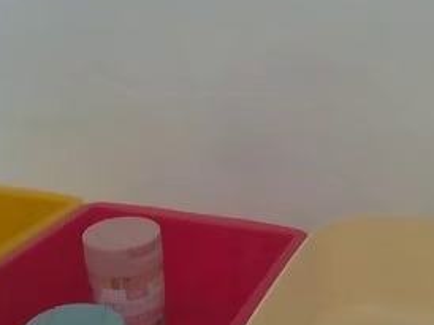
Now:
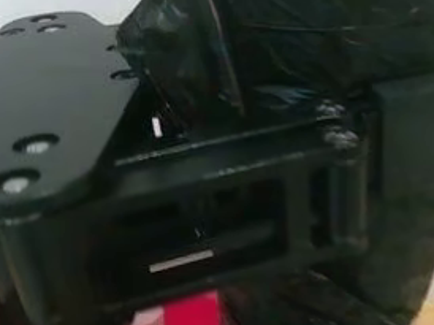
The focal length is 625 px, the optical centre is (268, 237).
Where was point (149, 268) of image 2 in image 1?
moved
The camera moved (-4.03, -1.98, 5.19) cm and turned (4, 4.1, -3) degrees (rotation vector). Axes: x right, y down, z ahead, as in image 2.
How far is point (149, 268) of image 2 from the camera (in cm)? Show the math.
Same point in image 1: it moved, so can't triangulate
Estimated depth ≈ 9.7 cm
